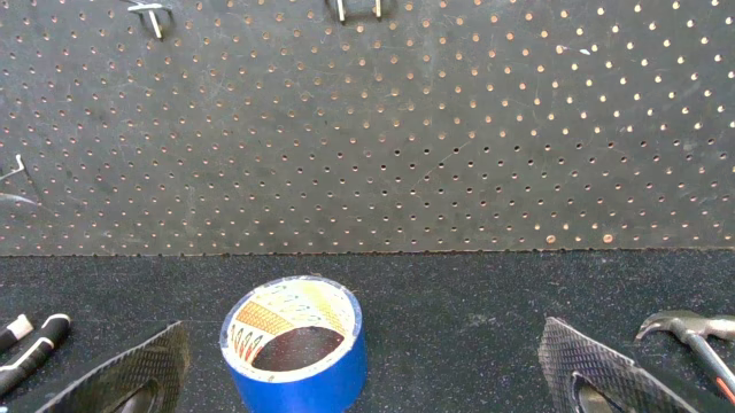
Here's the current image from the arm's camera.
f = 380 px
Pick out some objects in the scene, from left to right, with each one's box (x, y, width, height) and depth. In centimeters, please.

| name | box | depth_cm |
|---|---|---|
| black marker | [0, 314, 70, 83] | 30.6 |
| blue tape roll | [219, 275, 147, 138] | 21.8 |
| hammer | [635, 311, 100, 94] | 25.8 |

